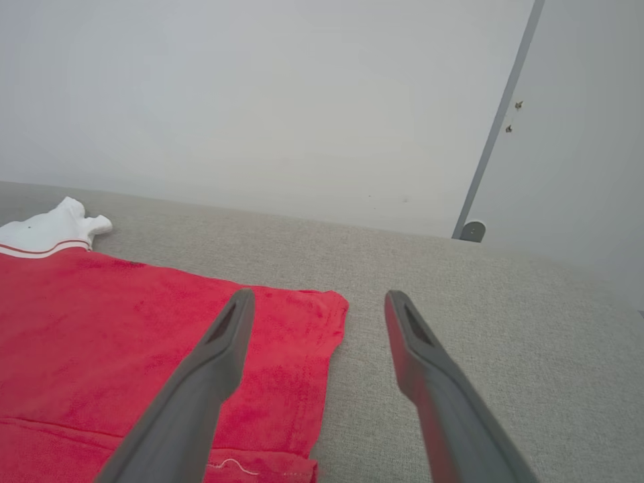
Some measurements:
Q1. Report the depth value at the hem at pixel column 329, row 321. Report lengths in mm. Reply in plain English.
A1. Measured from the camera, the hem at pixel column 329, row 321 is 288 mm away.

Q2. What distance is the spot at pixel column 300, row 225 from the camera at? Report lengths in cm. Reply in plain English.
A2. The distance between the lens and the spot at pixel column 300, row 225 is 43.1 cm.

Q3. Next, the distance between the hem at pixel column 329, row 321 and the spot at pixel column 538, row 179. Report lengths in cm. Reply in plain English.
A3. Measured point to point, the hem at pixel column 329, row 321 and the spot at pixel column 538, row 179 are 55.9 cm apart.

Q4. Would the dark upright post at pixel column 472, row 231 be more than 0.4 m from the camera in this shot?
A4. yes

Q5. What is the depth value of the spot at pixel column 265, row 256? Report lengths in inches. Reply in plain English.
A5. The spot at pixel column 265, row 256 is at a depth of 14.6 in.

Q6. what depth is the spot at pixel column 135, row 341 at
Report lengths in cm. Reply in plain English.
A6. The range from the camera to the spot at pixel column 135, row 341 is 27.0 cm.

